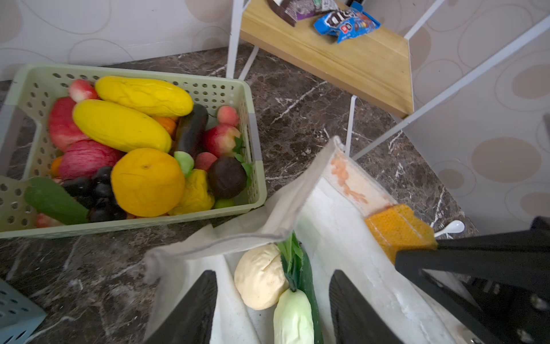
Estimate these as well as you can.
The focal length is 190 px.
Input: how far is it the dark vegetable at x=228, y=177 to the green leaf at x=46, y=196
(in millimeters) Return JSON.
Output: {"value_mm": 190}
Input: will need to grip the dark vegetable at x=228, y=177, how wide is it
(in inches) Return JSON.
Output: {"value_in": 2.1}
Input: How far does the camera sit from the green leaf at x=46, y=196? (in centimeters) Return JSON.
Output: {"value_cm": 20.2}
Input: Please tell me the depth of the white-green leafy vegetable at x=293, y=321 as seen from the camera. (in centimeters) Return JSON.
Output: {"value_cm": 22.3}
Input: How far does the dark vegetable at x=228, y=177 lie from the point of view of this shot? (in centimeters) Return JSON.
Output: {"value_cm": 27.3}
